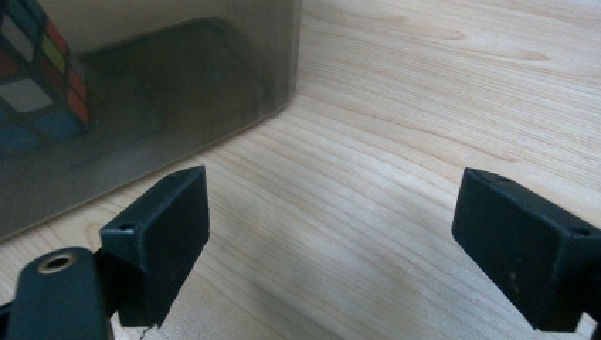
The spot at (352, 27) vs the spot at (284, 313): is the first one nearer the camera?
A: No
B: Yes
Answer:
A
What distance is the spot at (484, 177) from the camera at?
A: 0.048 metres
B: 0.082 metres
C: 0.028 metres
Answer:
B
Is distance camera to the spot at (51, 230) smaller than 0.08 metres?
A: No
B: Yes
Answer:
A
nearer the camera? the spot at (433, 162) or the spot at (570, 271)
A: the spot at (570, 271)
B: the spot at (433, 162)
Answer:
A
